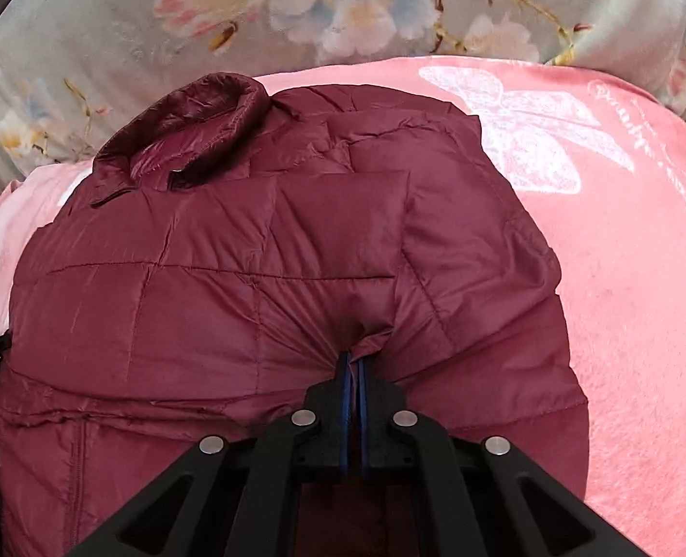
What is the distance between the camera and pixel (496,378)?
0.092 m.
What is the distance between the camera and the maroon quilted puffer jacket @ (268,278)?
0.121 m.
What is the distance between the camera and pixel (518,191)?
0.171 m.
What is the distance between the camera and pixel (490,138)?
0.205 m.
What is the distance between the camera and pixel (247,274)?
0.123 m.
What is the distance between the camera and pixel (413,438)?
0.066 m.
